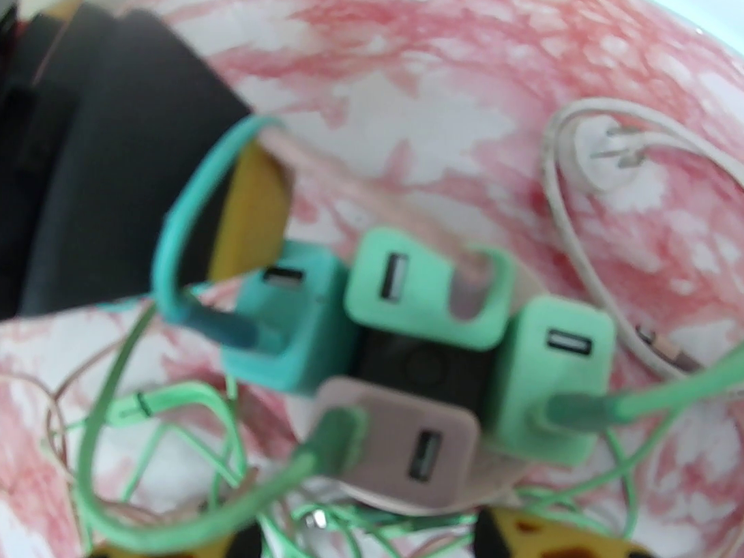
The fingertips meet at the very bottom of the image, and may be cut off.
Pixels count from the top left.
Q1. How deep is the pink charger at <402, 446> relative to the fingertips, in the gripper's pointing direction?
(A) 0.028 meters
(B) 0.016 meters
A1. (B) 0.016 meters

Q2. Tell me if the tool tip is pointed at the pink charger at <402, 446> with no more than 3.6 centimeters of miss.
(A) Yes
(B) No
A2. (A) Yes

